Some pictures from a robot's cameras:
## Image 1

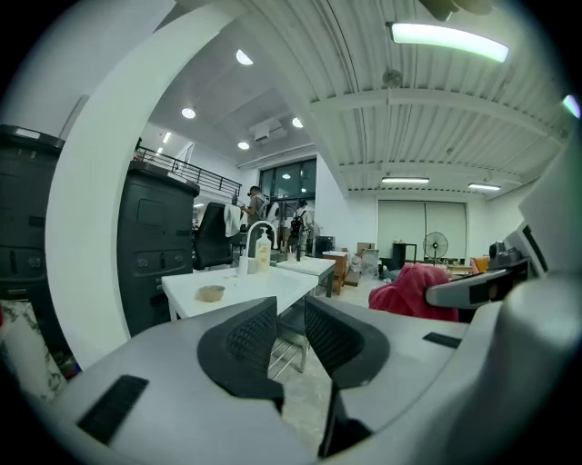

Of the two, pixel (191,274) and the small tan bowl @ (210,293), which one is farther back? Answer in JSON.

{"answer": "pixel (191,274)"}

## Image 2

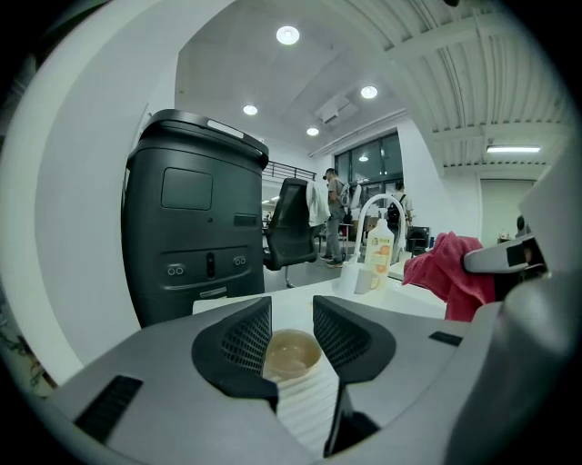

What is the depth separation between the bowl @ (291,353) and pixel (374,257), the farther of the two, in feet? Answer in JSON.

{"answer_ft": 0.8}

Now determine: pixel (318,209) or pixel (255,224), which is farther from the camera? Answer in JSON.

{"answer": "pixel (318,209)"}

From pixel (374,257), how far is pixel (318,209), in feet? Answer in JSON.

{"answer_ft": 1.6}

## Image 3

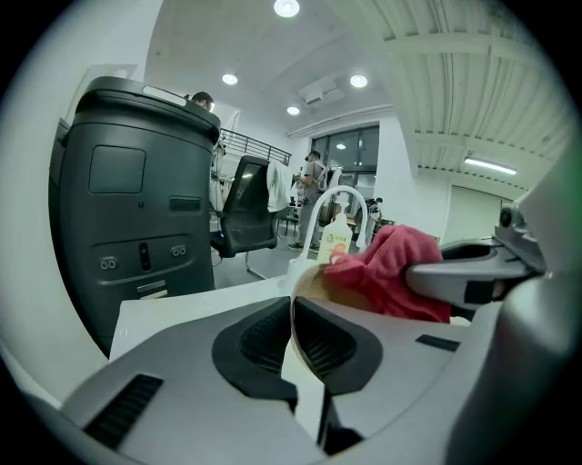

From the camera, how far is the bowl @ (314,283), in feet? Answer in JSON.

{"answer_ft": 0.4}

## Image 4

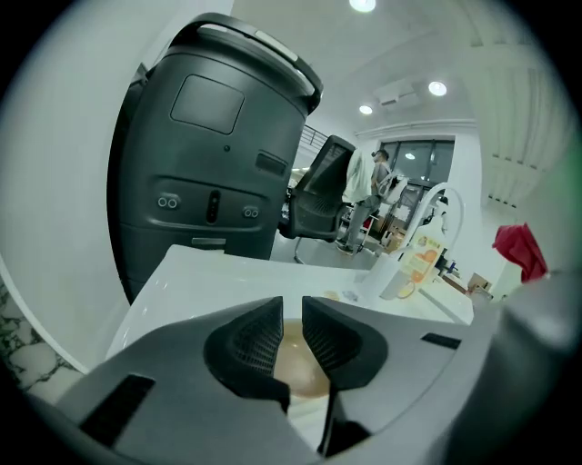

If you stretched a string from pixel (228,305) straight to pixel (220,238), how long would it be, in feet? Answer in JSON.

{"answer_ft": 0.9}

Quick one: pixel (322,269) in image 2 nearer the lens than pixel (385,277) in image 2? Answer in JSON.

{"answer": false}

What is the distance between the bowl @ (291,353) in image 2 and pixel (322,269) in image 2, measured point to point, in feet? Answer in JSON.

{"answer_ft": 7.0}

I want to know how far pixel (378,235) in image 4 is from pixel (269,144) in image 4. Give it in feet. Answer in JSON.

{"answer_ft": 17.6}

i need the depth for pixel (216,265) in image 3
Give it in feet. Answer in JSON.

{"answer_ft": 4.7}

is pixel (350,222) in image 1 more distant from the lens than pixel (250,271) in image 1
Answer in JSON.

{"answer": true}

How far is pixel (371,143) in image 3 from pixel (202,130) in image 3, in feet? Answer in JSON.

{"answer_ft": 19.1}

